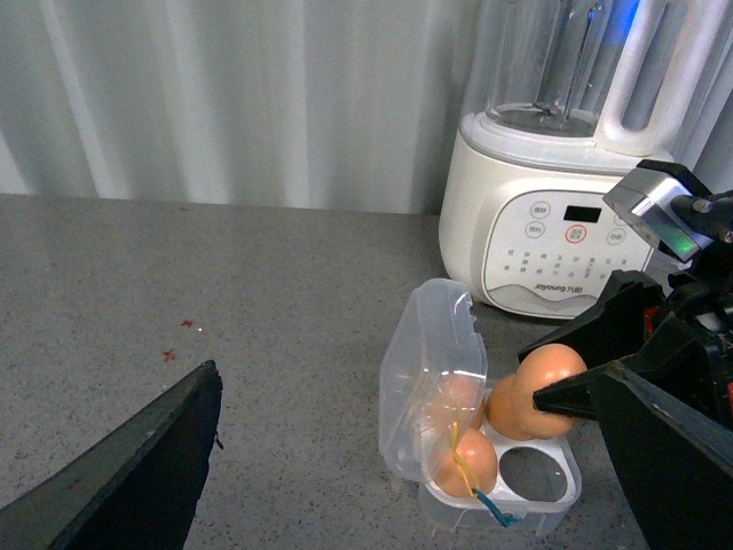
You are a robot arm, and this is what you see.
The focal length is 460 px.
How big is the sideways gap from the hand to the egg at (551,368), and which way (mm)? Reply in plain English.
99mm to the right, more or less.
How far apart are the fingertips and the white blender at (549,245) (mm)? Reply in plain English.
Approximately 356mm.
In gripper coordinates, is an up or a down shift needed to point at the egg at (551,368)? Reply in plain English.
In the gripper's own frame, pointing straight at the egg at (551,368) requires the gripper to move down.
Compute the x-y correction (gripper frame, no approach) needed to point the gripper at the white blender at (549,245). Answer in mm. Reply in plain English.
It's 159mm to the right and 110mm down in the gripper's frame.
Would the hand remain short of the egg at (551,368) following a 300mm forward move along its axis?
No
